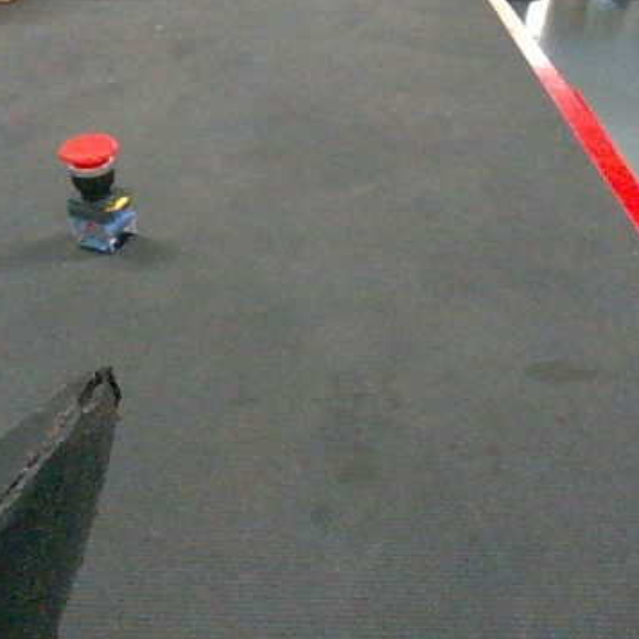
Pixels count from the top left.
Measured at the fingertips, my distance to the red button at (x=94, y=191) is 17 in.
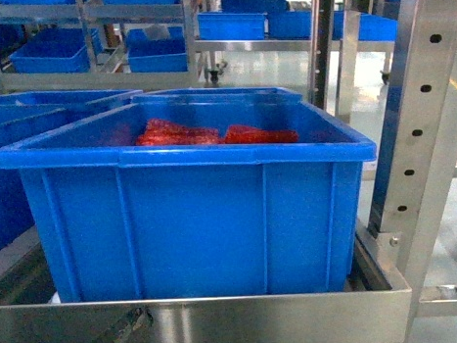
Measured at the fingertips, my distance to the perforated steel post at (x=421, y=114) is 16 in.
